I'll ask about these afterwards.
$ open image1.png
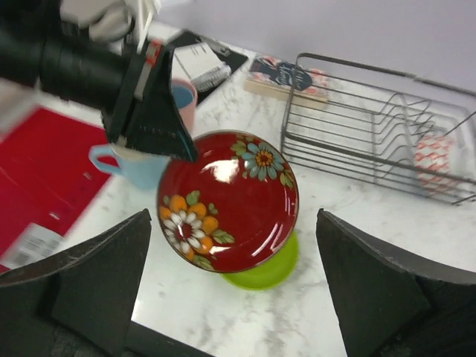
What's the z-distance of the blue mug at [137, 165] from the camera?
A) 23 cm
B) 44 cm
B
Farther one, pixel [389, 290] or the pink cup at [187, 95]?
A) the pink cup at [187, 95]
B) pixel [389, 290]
A
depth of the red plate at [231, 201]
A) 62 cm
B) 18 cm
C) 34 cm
C
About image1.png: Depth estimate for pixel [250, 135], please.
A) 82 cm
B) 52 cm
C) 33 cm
C
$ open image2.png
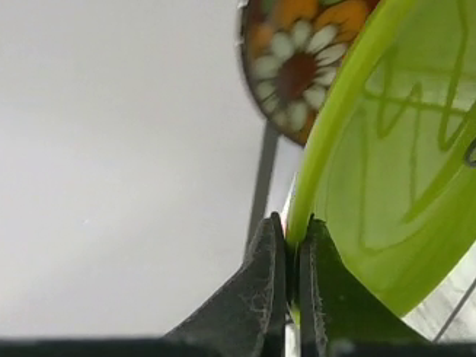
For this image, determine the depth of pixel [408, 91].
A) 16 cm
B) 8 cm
A
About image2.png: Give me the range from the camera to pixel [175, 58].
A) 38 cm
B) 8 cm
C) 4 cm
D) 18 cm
A
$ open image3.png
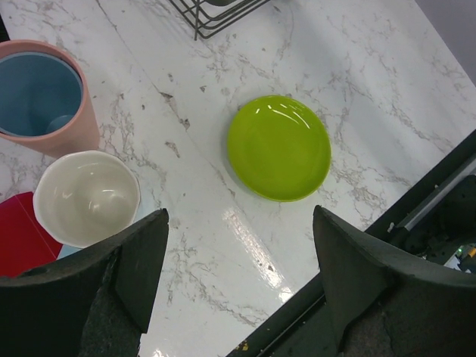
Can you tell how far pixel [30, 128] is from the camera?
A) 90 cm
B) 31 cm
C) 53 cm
B
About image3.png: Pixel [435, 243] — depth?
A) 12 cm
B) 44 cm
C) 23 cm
B
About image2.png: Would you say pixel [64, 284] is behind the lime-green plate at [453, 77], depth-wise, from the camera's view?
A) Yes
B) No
A
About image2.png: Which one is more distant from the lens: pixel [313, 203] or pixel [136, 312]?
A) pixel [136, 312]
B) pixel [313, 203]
A
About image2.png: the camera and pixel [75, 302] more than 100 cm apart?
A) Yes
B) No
B
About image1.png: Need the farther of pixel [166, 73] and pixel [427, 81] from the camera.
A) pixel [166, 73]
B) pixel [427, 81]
B
